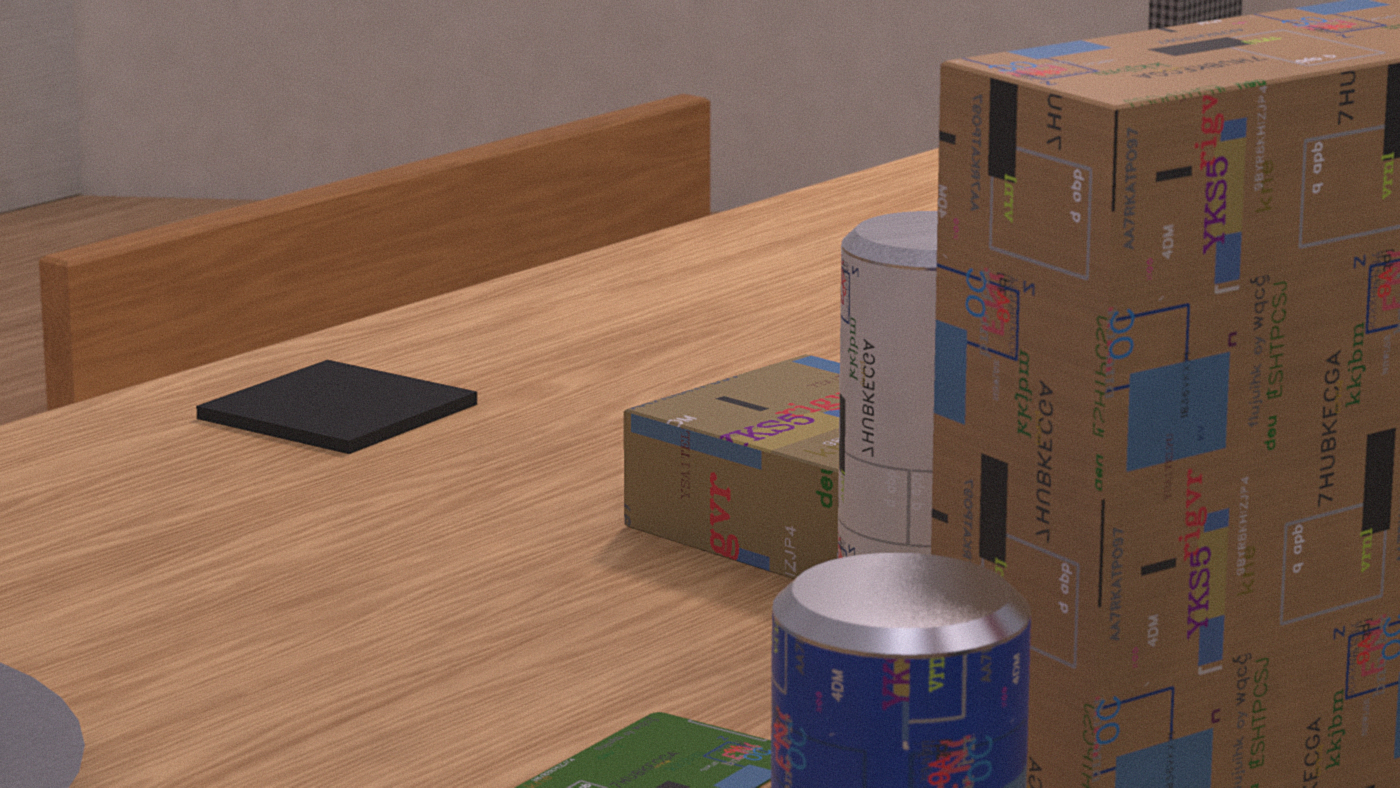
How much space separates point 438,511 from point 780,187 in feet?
10.444

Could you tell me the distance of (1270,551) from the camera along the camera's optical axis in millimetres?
842

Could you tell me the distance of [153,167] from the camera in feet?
14.549

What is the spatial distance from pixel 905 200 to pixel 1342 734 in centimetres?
75.4

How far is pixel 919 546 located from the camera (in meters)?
1.014

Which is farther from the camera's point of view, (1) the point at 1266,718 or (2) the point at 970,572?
(1) the point at 1266,718

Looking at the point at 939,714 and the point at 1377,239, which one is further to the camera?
the point at 1377,239

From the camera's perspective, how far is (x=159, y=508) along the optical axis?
119.4cm

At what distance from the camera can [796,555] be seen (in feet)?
3.684

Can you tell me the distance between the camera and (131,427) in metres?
1.281

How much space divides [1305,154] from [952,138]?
8.1 centimetres

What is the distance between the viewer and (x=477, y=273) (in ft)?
11.179

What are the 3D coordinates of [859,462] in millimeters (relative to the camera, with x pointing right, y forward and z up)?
(46, 1017, -20)

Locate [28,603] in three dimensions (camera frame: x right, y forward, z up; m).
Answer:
(-0.209, 1.107, -0.065)

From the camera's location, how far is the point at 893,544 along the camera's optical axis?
101.6cm

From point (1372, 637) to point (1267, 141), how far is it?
13.7 centimetres

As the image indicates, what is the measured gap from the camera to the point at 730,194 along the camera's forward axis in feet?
14.321

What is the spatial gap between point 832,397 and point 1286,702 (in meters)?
0.340

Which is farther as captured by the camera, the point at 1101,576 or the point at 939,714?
the point at 1101,576

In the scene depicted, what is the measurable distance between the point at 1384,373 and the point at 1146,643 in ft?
0.297

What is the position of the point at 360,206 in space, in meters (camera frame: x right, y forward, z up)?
(-0.312, 3.266, 0.172)
